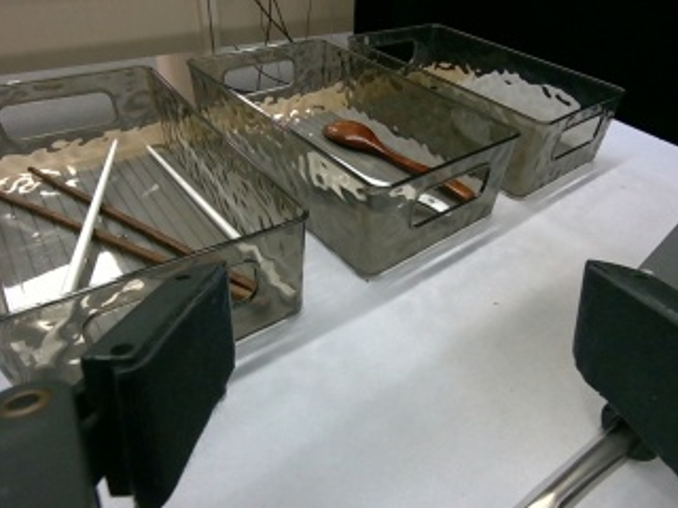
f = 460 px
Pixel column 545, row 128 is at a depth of 36.8 cm.
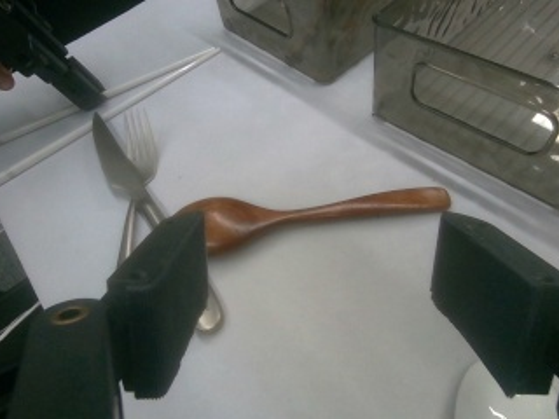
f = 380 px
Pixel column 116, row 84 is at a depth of 36.6 cm.
